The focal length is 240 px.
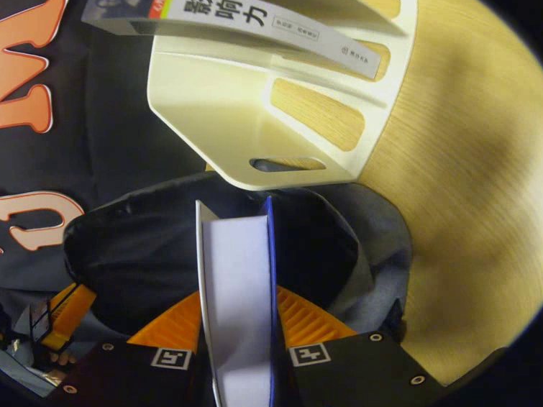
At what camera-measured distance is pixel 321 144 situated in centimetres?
26.8

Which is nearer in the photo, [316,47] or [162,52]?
[316,47]

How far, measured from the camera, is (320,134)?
0.868ft

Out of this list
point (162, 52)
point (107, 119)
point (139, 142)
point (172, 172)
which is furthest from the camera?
point (172, 172)

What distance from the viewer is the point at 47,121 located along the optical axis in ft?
0.868

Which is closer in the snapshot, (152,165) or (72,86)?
(72,86)

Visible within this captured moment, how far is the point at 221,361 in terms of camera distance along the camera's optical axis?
0.094 m

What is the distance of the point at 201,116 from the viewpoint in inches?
10.01

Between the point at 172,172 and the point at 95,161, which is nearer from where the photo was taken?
the point at 95,161

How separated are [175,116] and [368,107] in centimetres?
21.2

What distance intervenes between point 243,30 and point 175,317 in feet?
0.623

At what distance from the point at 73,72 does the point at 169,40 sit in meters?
0.242

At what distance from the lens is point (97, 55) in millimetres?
246

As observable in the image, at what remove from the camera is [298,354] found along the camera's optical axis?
6.8 cm

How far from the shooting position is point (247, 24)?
0.324 ft

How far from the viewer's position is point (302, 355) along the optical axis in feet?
0.219

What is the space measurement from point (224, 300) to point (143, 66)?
1.577ft

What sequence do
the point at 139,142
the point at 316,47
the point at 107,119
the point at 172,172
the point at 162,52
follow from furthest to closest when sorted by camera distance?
the point at 172,172
the point at 139,142
the point at 107,119
the point at 162,52
the point at 316,47

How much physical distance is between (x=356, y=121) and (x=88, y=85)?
0.465 m

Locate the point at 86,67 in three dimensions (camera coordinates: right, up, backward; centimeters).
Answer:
(-32.9, 28.9, -25.1)

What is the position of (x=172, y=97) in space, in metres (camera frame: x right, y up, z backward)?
(-0.128, 0.163, -0.260)

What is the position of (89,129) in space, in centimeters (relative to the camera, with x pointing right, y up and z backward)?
(-37.6, 17.6, -35.2)

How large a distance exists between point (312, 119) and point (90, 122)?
43.3 centimetres
